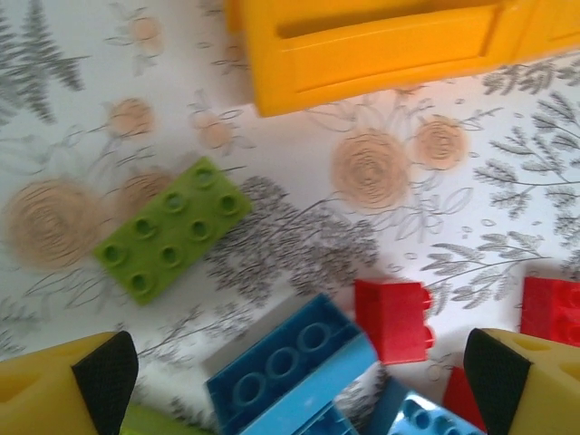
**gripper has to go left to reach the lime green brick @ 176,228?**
yes

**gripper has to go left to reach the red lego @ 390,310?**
no

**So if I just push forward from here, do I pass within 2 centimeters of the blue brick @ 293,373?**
no

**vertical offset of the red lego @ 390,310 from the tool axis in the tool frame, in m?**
down by 0.022 meters

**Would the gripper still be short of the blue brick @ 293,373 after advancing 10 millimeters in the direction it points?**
yes

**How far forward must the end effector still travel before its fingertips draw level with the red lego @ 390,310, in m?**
0.041 meters

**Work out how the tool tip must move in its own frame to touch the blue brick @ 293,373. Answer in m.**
left by 0.002 meters / down by 0.041 meters / forward by 0.026 meters

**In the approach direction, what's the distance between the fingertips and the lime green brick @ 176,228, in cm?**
6.2 centimeters

